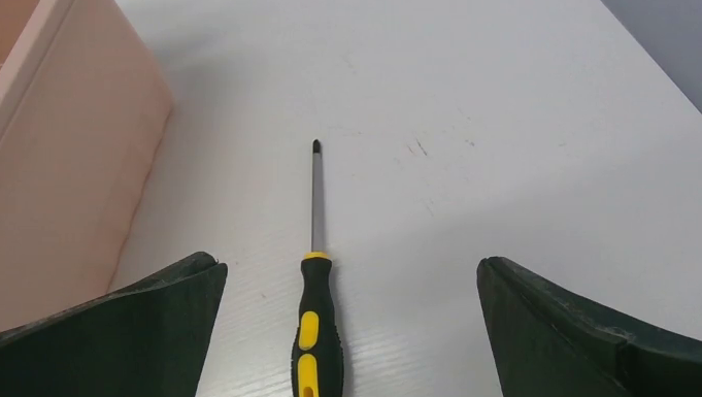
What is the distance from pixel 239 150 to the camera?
360mm

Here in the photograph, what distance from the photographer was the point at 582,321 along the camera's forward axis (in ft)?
0.284

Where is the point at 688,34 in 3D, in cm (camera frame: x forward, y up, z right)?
(31.4, 11.7, 24.1)

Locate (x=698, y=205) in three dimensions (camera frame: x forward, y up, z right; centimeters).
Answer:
(27.0, -0.5, 21.5)

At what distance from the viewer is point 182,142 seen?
37.5 centimetres

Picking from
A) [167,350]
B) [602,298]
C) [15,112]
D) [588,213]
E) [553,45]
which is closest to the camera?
[167,350]

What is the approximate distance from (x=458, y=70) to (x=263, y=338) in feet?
0.814

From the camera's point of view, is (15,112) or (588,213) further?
(588,213)

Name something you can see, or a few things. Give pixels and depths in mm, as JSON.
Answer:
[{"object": "screwdriver", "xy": [316, 342], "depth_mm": 255}]

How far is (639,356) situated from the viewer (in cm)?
6.6

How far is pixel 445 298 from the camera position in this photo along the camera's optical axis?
0.900 feet

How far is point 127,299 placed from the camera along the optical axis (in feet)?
0.325

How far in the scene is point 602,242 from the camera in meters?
0.271

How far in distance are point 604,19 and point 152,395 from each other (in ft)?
1.306

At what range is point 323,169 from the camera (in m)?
0.336

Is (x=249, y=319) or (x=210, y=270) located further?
(x=249, y=319)

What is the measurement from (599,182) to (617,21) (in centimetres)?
14.9

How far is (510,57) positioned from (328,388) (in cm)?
27.8
